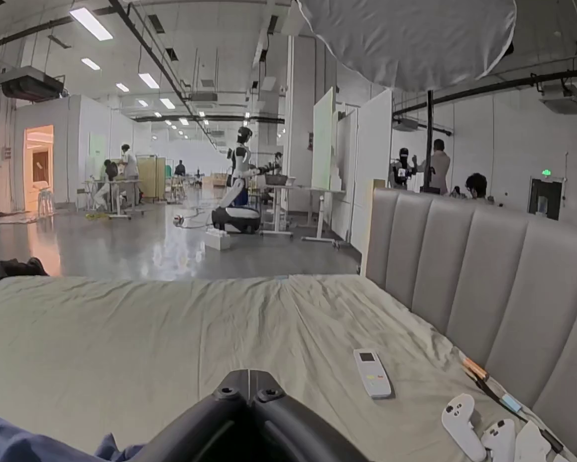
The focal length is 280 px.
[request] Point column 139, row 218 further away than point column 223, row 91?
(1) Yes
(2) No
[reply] 2
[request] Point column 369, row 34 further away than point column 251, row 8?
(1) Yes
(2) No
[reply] 2
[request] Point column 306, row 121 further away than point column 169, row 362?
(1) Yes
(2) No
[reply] 1
